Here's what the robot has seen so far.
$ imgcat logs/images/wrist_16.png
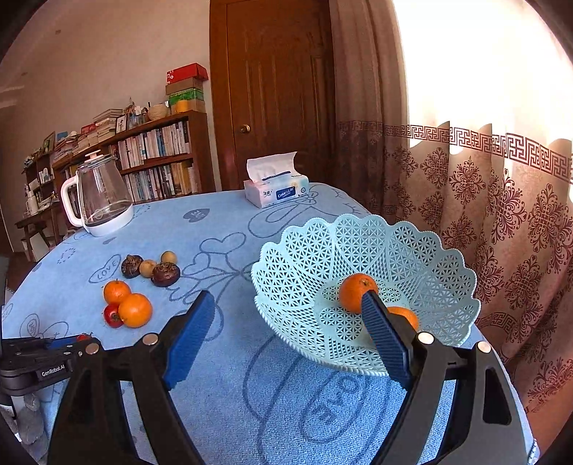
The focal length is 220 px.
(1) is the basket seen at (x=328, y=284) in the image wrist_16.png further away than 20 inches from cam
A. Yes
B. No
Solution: B.
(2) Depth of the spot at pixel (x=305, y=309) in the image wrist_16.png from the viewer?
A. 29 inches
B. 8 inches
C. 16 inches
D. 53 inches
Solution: B.
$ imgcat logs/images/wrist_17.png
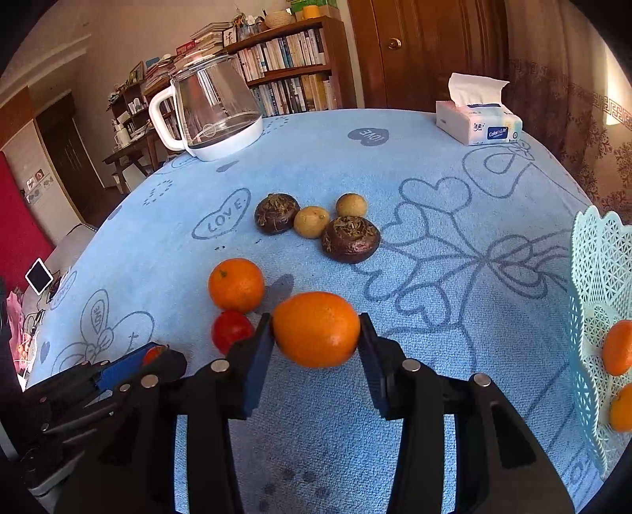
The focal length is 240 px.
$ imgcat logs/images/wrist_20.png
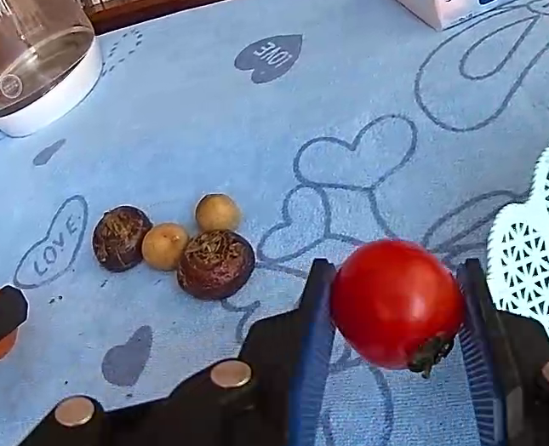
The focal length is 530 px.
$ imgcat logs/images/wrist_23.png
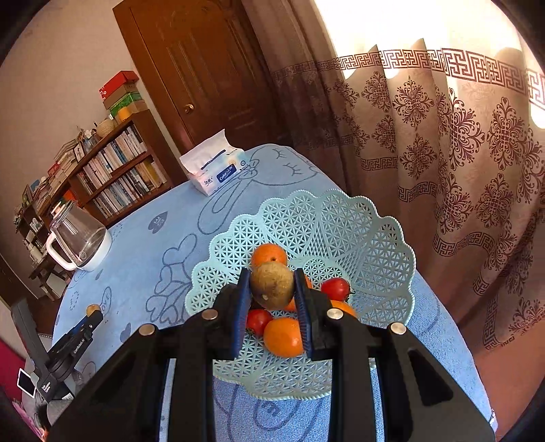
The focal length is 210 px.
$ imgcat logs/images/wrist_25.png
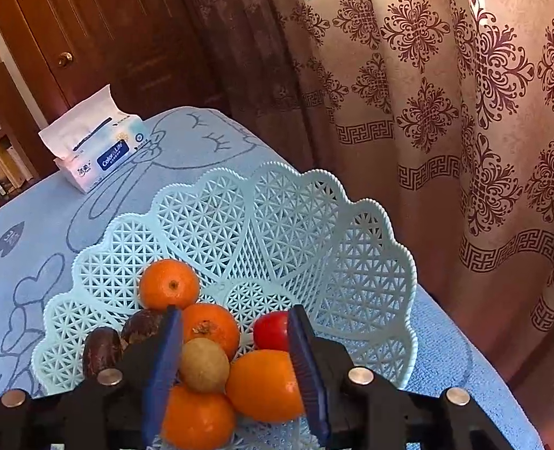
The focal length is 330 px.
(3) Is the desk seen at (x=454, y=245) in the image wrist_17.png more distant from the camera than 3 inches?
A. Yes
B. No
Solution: A.
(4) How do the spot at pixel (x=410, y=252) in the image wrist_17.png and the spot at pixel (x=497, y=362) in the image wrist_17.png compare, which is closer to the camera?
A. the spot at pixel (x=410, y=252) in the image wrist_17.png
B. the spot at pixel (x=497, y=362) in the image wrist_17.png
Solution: B.
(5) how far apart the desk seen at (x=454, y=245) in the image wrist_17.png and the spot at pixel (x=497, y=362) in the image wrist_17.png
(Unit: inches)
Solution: 4 inches
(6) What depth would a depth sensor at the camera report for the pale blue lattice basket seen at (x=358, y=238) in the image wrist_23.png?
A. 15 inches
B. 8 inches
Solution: B.
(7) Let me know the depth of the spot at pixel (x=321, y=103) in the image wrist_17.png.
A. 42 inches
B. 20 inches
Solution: A.
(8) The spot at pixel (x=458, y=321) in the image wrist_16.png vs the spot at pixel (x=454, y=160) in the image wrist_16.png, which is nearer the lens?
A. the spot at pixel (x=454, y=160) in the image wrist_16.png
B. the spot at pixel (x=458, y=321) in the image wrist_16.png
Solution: B.
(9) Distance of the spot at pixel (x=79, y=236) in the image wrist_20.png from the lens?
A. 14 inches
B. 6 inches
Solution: A.
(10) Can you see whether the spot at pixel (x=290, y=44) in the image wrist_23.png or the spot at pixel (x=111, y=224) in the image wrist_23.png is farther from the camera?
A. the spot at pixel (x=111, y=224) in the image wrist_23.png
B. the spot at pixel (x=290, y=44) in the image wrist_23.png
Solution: A.
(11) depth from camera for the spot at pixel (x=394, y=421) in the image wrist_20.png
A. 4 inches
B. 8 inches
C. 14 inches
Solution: B.
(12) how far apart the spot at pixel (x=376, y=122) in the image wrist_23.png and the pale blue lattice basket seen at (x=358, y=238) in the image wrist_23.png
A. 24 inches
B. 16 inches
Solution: A.
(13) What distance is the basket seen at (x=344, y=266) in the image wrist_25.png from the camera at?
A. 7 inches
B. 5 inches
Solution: A.
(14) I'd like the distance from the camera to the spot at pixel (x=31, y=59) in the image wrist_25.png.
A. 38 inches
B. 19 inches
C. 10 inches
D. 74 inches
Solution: A.
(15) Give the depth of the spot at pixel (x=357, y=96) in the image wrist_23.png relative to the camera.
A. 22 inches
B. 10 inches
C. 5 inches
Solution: A.
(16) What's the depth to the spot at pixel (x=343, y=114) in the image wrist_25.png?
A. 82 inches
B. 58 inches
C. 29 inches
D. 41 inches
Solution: C.
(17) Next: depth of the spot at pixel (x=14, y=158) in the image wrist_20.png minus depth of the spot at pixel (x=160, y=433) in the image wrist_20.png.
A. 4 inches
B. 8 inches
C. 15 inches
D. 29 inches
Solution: C.
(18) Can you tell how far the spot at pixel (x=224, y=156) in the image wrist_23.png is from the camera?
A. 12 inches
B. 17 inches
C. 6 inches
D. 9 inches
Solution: B.
